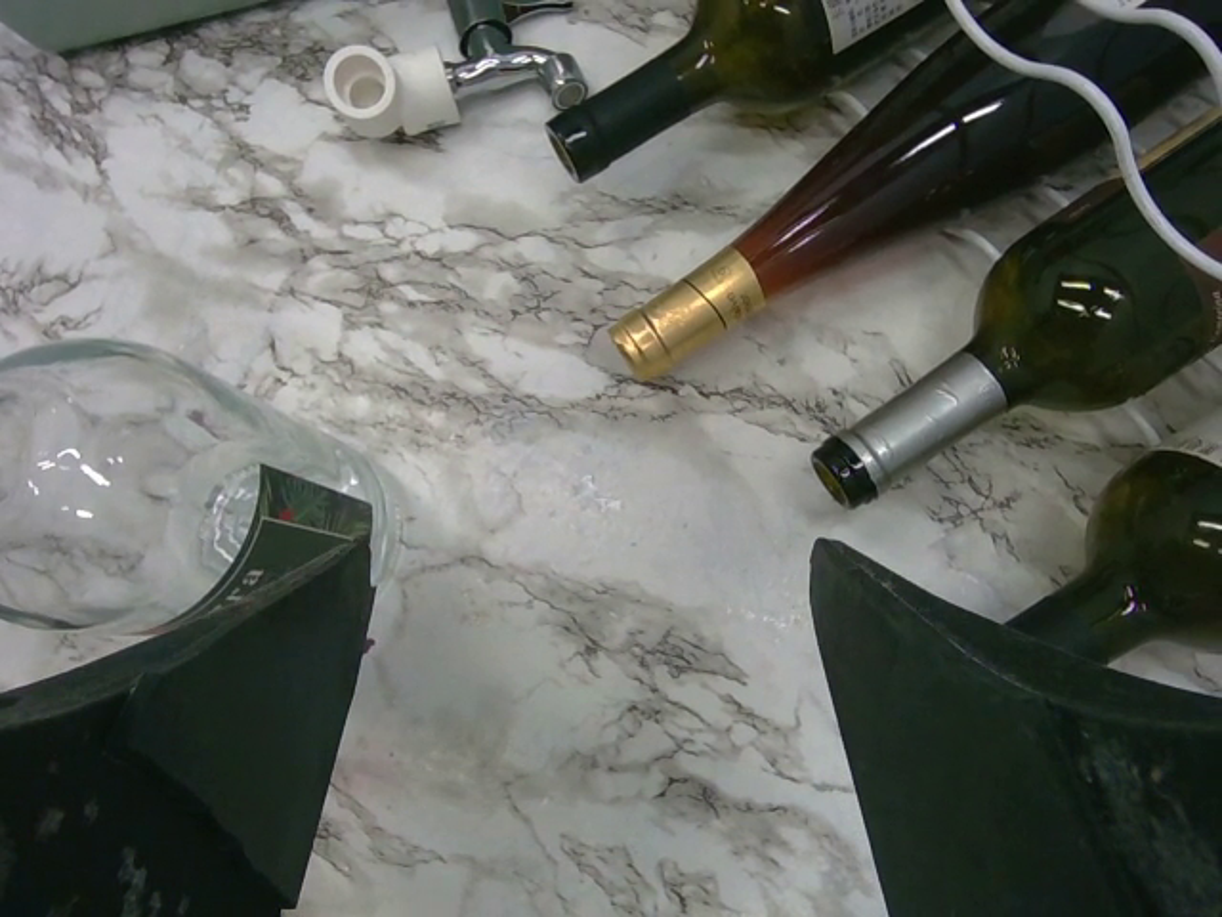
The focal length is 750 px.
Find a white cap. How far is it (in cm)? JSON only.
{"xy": [384, 94], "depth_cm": 35.4}
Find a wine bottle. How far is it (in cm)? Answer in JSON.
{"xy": [766, 56], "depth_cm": 31.2}
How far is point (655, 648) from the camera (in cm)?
32.1
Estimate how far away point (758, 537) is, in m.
0.326
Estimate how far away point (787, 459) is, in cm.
33.2
